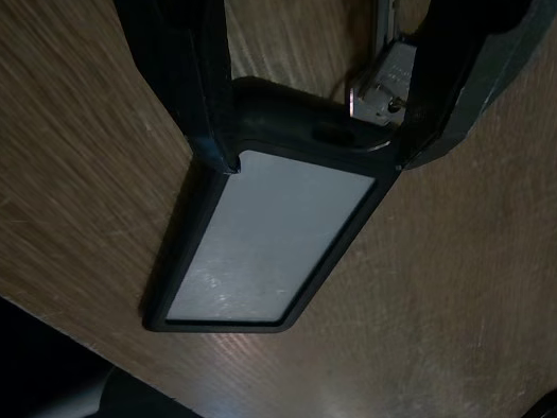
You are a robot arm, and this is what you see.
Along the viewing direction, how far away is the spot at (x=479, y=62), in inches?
The depth is 2.7 in.
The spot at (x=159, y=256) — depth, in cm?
Roughly 14.9 cm.
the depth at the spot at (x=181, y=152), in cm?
The spot at (x=181, y=152) sits about 12.3 cm away.
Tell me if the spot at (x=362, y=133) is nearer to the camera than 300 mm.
yes
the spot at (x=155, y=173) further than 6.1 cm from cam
yes
